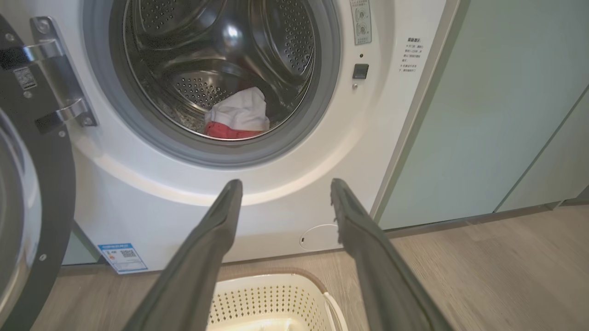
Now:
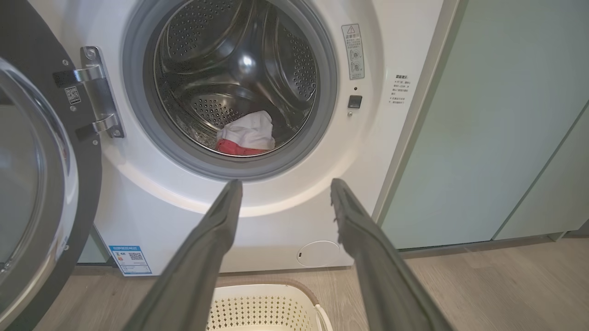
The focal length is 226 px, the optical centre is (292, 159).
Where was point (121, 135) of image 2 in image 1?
[94, 123]
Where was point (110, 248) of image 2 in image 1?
[99, 247]
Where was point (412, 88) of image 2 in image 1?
[425, 53]
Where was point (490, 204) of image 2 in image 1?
[495, 177]
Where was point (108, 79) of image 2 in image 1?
[69, 57]
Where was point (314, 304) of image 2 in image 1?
[323, 292]
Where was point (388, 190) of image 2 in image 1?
[393, 168]
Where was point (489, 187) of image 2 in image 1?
[495, 160]
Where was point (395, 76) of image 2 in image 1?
[407, 39]
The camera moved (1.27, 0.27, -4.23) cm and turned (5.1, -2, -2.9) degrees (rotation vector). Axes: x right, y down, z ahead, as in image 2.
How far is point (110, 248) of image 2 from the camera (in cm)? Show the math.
Match in image 1: (99, 247)
Lens distortion: too large to triangulate
Depth by eye ~ 49.9 cm
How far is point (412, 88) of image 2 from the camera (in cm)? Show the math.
Match in image 1: (425, 53)
Lens distortion: small
Without the rotation = (425, 53) rotated by (-5.1, 2, 2.9) degrees = (436, 81)
Parallax in x = 436 - 412 = 24 px
Pixels from centre = 436 - 292 = 144 px
Depth = (focal length * move right - pixels from centre * move ahead) / parallax = (226 * 1.27 - 144 * (-4.23)) / 24 = (287.02 - (-609.12)) / 24 = 896.14 / 24 = 37.3 cm
